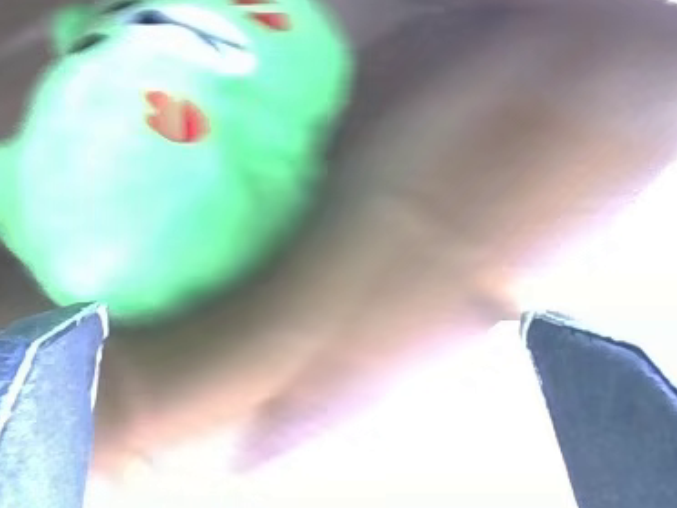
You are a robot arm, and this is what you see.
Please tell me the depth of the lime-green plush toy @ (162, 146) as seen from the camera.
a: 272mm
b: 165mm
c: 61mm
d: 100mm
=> b: 165mm
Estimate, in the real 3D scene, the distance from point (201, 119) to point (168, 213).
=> 25mm.
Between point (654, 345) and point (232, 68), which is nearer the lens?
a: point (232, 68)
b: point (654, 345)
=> b: point (654, 345)
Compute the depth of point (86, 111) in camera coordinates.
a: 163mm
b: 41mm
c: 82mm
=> a: 163mm
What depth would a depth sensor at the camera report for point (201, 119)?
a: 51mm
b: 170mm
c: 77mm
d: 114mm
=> b: 170mm
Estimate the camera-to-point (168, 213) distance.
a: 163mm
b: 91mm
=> a: 163mm
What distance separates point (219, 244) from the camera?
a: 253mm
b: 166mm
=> b: 166mm
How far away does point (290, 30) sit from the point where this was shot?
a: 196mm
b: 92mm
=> a: 196mm
